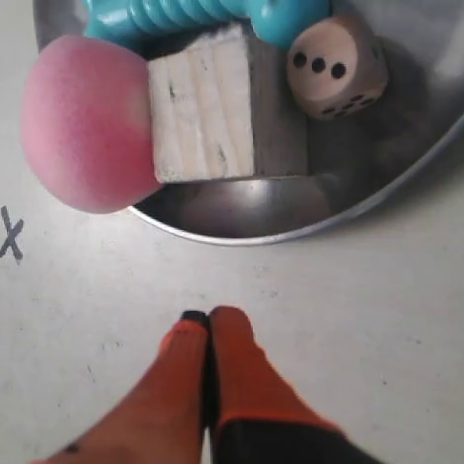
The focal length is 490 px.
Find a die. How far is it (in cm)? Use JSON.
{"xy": [337, 71], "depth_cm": 17.7}
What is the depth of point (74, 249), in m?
0.32
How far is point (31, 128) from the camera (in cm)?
21.1
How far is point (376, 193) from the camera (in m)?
0.19
